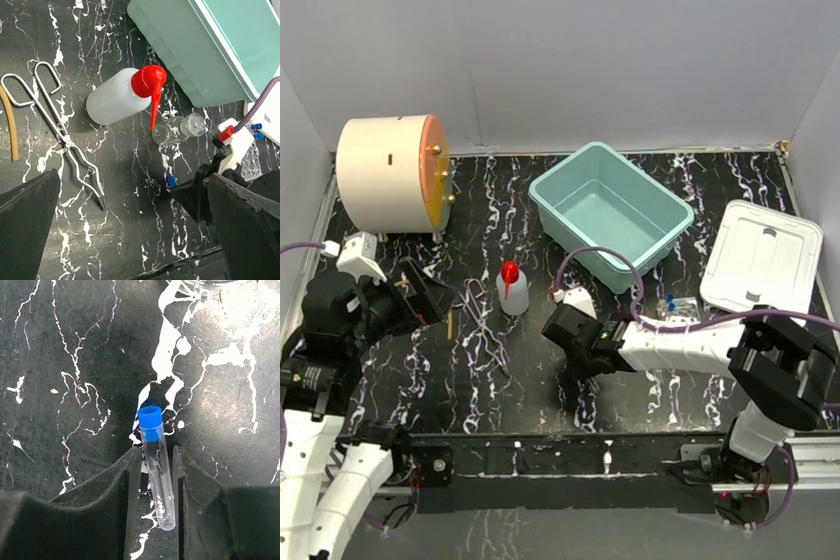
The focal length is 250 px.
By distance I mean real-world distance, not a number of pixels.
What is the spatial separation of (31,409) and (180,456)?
8.9cm

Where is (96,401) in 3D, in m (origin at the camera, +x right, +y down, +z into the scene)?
(-0.024, -0.010, 0.144)

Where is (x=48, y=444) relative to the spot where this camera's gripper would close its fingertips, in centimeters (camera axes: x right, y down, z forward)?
(-6.3, -0.4, 0.9)

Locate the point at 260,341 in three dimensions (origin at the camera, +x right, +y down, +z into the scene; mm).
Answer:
(61, -40, 122)

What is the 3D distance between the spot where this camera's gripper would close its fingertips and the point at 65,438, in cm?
5.4

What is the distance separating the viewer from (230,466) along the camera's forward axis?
15.1 cm

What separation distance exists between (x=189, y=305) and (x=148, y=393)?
0.160 ft

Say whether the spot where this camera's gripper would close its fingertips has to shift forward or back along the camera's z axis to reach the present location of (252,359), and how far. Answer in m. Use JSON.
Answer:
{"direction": "back", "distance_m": 0.023}

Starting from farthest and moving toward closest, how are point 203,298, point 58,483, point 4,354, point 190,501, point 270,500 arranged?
point 58,483 → point 4,354 → point 203,298 → point 190,501 → point 270,500

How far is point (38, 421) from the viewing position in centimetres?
15.2

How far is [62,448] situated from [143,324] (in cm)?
8.7

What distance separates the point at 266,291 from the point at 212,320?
0.028m

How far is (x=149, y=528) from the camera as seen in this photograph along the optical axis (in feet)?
0.579

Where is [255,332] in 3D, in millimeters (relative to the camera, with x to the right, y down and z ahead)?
(58, -44, 121)

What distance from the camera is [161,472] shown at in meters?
0.153

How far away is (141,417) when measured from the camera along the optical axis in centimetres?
13.6

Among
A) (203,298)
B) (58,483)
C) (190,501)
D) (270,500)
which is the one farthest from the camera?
(58,483)

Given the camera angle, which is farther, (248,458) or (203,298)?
(248,458)

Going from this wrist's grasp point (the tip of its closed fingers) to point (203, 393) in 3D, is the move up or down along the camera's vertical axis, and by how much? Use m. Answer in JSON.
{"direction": "up", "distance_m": 0.034}

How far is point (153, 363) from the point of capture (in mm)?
133

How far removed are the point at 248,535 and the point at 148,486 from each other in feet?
0.448

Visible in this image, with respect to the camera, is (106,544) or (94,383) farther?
(94,383)

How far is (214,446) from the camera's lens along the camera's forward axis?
0.482 feet

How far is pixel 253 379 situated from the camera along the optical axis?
0.424ft

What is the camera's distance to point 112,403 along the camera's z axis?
0.471 feet

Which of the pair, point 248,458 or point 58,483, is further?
point 58,483

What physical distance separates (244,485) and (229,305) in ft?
0.351
